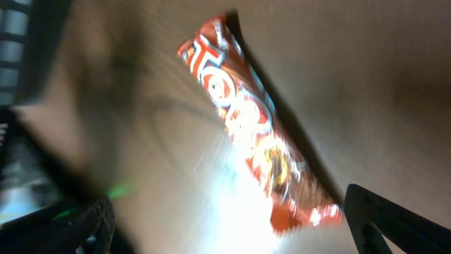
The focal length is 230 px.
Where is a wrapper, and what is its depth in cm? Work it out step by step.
Pixel: (210, 53)
Edges: (196, 32), (310, 225)
Apparent span = √((310 − 196)² + (225 − 32)²) = 224 px
Real span ≈ 16.5 cm
Depth = focal length × real span ÷ apparent span = 230 × 16.5 ÷ 224 = 16.9 cm
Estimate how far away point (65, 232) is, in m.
0.06
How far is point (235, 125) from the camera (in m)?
0.17
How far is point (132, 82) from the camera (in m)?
0.25
